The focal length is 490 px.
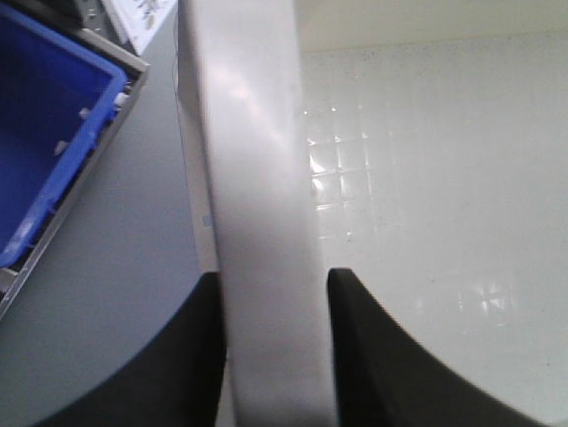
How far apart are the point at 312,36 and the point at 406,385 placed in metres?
0.23

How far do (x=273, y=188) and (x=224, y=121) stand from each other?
1.4 centimetres

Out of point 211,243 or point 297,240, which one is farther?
point 211,243

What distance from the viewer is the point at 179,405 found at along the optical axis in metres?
0.07

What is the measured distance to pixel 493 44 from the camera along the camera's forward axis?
12.09 inches

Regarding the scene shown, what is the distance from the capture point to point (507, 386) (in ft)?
0.98

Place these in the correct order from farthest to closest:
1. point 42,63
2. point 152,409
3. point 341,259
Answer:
point 42,63 → point 341,259 → point 152,409

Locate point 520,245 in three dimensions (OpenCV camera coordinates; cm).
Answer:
(14.7, 1.9, 31.0)

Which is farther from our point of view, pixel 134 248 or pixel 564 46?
pixel 134 248

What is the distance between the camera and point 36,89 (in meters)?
1.04

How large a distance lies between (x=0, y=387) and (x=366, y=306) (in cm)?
106.0

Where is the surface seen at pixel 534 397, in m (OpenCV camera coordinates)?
(0.150, 0.110, 0.304)

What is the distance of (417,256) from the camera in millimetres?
293

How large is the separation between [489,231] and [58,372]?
3.298ft

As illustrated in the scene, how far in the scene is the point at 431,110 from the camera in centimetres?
30.0

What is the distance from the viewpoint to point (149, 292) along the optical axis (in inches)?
40.05

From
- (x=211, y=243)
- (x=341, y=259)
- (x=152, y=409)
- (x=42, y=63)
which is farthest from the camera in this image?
(x=42, y=63)

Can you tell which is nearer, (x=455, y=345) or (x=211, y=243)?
(x=211, y=243)

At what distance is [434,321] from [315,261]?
23.2cm

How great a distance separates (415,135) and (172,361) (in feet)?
0.82

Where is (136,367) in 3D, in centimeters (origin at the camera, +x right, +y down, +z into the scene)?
(-2.3, 2.4, 7.9)

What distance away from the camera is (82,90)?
97.6 cm

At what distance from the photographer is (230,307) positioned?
0.08 m
